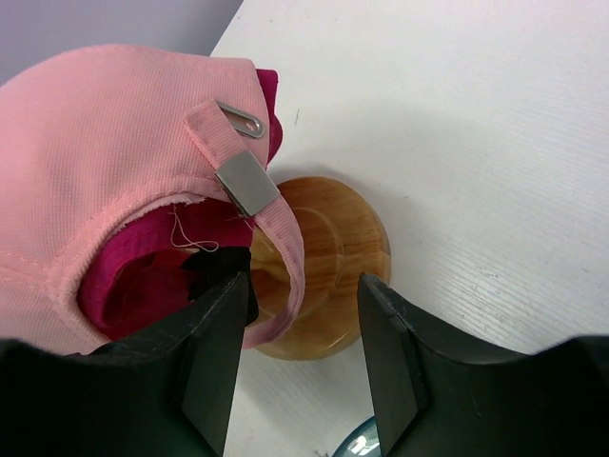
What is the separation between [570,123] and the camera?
25.3 centimetres

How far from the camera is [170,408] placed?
6.6 cm

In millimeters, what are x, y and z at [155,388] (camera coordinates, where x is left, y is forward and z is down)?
(24, 60, 26)

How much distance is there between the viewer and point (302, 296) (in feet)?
0.486

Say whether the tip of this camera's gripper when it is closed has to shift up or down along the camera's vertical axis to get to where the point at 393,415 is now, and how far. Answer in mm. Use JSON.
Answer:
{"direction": "down", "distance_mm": 26}

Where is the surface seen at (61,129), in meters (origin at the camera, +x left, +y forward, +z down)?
(0.077, 0.118, -0.031)

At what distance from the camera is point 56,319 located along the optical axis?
0.401 ft

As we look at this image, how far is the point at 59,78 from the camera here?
130mm

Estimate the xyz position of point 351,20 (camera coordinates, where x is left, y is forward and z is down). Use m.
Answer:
(-0.050, 0.380, -0.211)

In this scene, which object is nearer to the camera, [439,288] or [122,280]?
[122,280]

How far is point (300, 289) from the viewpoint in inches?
5.73

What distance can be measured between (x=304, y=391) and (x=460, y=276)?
0.488 ft

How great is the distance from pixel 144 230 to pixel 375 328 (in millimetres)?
76

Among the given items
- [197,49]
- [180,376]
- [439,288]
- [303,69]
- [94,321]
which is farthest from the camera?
[197,49]

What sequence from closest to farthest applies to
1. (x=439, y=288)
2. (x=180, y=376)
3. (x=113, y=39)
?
(x=180, y=376) → (x=439, y=288) → (x=113, y=39)

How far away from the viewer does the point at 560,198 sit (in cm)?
24.4

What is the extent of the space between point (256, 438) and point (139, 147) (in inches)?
10.64

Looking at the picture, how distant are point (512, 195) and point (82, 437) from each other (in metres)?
0.279

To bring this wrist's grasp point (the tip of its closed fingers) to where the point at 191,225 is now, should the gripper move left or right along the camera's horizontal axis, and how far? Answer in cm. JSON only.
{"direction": "left", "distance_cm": 3.4}

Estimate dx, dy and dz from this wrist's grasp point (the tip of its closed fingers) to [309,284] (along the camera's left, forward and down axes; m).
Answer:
(-0.009, 0.142, 0.025)

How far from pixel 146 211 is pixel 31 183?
0.036 meters

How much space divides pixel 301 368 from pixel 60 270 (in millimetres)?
226

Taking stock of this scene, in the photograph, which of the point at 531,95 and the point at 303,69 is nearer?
the point at 531,95

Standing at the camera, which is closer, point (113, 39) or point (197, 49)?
point (113, 39)

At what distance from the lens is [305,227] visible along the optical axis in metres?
0.307

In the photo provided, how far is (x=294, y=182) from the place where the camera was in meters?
0.331

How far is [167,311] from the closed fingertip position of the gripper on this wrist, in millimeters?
56
